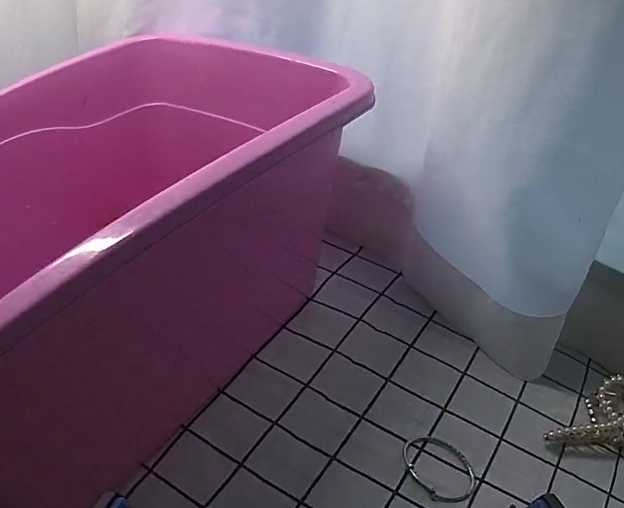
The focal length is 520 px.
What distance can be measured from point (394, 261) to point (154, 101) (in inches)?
10.55

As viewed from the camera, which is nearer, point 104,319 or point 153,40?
point 104,319

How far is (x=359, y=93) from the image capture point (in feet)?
1.013

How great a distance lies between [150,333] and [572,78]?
25.7 cm

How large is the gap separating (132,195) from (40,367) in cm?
31.5

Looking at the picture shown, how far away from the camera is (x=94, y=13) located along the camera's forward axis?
0.439 m

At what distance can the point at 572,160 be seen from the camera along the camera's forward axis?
27.1 cm

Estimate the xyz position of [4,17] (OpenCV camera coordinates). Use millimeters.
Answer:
(-309, -259, 425)

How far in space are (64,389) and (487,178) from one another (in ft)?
0.873

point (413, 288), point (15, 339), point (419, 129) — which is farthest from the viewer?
point (413, 288)

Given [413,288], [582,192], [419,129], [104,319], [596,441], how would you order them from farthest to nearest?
[413,288] → [419,129] → [596,441] → [582,192] → [104,319]

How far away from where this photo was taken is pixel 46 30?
0.480 metres

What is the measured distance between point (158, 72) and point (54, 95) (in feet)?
0.318

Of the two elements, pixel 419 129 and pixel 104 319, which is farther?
pixel 419 129

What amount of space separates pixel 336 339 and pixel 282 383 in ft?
0.194

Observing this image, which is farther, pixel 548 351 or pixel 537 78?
pixel 548 351

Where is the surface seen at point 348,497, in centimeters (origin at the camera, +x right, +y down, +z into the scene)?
(2.3, 15.2, 29.9)

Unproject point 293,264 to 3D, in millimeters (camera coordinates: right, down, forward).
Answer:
(-14, 7, 373)

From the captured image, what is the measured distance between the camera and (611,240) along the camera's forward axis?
35.0 cm

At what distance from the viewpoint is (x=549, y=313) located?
341mm

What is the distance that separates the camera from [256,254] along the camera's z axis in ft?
1.026

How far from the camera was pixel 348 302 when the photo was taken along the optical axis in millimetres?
434

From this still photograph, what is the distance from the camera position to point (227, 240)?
0.274 metres
